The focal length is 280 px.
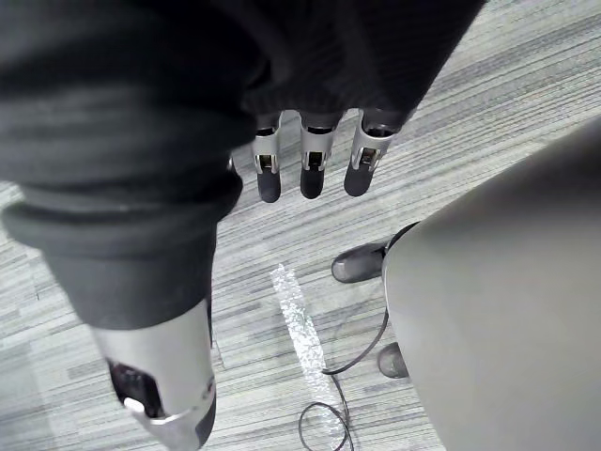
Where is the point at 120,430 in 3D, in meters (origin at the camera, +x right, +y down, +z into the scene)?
(-0.500, 0.570, 0.824)

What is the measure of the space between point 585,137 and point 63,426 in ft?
4.332

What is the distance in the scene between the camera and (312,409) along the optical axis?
66.1 centimetres

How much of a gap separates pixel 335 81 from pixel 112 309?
2.94 inches

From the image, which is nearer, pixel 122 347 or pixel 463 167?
pixel 122 347

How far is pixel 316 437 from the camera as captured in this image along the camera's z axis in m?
0.658

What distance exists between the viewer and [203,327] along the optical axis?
7.9cm

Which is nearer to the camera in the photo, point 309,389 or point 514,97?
point 514,97

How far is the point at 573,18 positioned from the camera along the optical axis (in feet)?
1.717

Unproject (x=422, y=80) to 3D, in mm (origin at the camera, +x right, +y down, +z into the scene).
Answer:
(35, -41, 75)

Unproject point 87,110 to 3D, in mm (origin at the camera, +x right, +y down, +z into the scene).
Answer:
(-29, -18, 41)

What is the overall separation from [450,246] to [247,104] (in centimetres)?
11.0

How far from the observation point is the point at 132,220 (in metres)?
0.052

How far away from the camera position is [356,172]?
0.159 metres

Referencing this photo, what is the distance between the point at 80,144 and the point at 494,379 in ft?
0.489

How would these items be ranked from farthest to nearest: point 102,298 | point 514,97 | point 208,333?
point 514,97
point 208,333
point 102,298

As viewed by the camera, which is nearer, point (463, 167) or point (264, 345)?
point (463, 167)

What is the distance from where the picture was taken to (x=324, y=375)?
2.143 ft

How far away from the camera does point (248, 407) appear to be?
71.1 cm

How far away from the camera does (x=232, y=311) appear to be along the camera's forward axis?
0.723m

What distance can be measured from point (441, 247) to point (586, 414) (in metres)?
0.074

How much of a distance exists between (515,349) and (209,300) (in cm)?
11.2

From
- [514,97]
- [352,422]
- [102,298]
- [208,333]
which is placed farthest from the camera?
[352,422]
